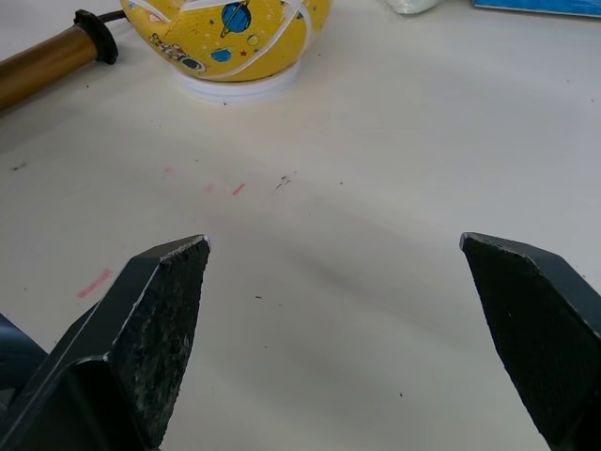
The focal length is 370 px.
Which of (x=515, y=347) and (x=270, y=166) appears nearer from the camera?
(x=515, y=347)

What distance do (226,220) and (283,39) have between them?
0.14 metres

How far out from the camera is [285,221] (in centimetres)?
22.5

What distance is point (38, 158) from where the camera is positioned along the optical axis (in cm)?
25.8

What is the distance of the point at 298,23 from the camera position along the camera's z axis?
0.25 metres

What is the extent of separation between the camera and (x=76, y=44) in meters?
0.31

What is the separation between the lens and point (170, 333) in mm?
74

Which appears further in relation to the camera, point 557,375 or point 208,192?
point 208,192

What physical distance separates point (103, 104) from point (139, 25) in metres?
0.08

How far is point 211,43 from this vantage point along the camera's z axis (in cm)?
24.5

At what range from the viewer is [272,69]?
0.934ft

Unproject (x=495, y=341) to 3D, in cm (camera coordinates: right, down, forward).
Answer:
(4.6, 2.8, 8.6)

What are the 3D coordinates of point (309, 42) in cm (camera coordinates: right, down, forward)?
(0.7, -13.9, 28.3)

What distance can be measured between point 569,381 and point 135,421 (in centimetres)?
7.4

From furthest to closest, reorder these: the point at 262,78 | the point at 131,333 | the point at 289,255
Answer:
the point at 262,78
the point at 289,255
the point at 131,333

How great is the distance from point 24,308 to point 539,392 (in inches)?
8.80

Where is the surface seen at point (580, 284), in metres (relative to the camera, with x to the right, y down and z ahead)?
(0.052, 0.011, 0.067)

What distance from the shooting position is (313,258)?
8.08 inches

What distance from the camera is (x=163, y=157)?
0.26m

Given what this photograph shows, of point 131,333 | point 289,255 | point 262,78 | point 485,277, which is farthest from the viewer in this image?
point 262,78

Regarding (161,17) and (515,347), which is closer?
(515,347)

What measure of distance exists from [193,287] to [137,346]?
2.8cm
